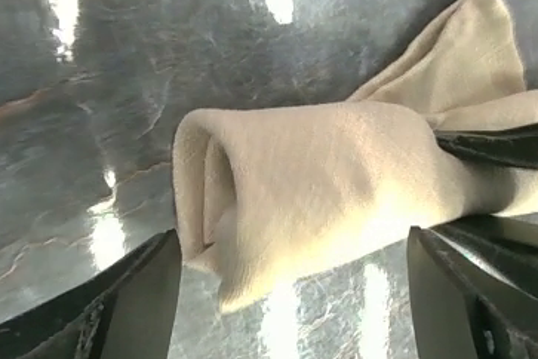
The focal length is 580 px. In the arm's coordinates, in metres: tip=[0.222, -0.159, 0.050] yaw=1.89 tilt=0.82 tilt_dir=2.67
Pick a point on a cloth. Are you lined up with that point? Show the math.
Cloth: pixel (288, 193)
Where the gripper would land if it went straight down: (284, 240)
Gap right in the image: about 0.003 m
Gap up in the image: about 0.010 m
Image right, in the arm's axes = (cos(yaw), sin(yaw)) = (cos(1.89), sin(1.89)) = (-0.314, 0.949)
Image up, in the arm's axes = (-sin(yaw), cos(yaw)) = (-0.949, -0.314)
Move = gap right * image right + gap up * image up = 0.003 * (-0.314, 0.949) + 0.010 * (-0.949, -0.314) = (-0.010, 0.000) m
New position = tip + move = (0.222, -0.159) + (-0.010, 0.000) = (0.212, -0.159) m
Length of the move = sqrt((-0.010)^2 + 0.000^2) = 0.010 m
Lined up (within 0.02 m)? 0.010 < 0.02, so yes
